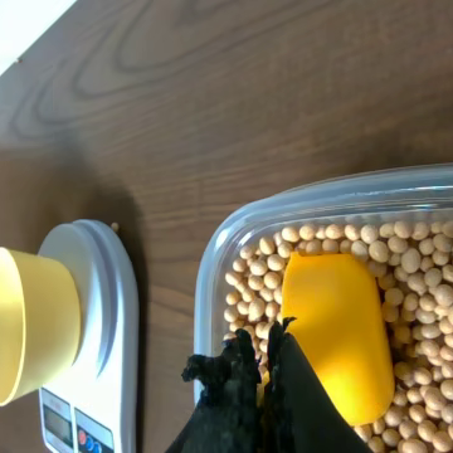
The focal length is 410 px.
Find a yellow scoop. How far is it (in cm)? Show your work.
Position in the image: (331, 296)
Edge pixels: (320, 255), (355, 424)
Size in pixels = √((355 - 320)² + (424 - 255)²) = 173 px
Physical size ≈ 5.8 cm
Distance from the camera = focal length · physical size / size in pixels = 410 · 5.8 / 173 = 13.7 cm
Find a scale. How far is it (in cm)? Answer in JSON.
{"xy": [87, 398], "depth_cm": 33.6}
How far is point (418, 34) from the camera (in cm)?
19.3
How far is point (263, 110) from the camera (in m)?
0.256
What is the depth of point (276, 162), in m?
0.247
